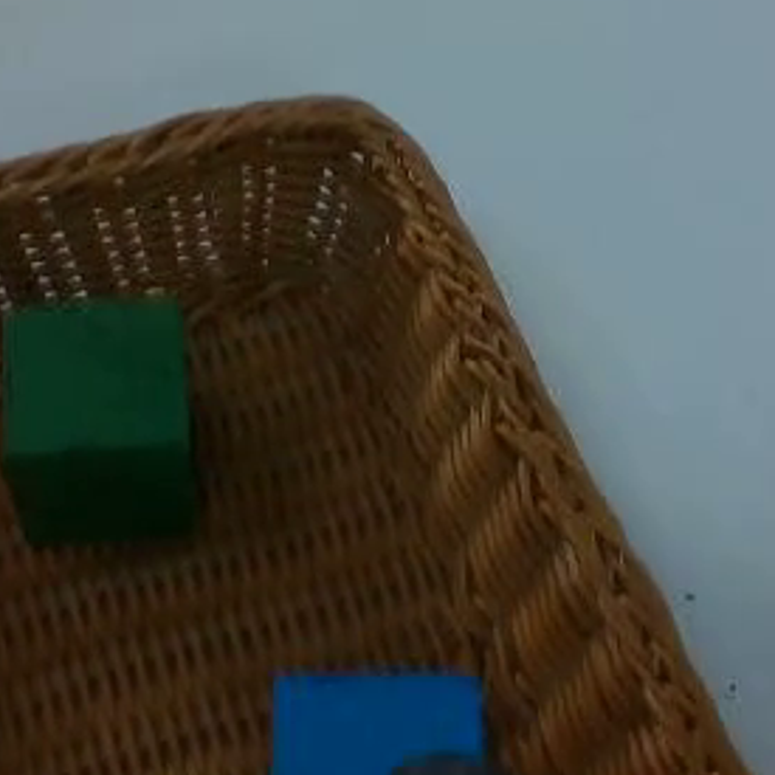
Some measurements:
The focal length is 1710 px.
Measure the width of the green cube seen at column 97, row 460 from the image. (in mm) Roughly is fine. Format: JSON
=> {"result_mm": 48}
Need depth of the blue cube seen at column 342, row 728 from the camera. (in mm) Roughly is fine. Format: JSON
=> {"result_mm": 403}
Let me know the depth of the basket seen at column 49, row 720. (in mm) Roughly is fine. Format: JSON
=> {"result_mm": 459}
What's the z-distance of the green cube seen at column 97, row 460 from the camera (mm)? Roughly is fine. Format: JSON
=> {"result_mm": 451}
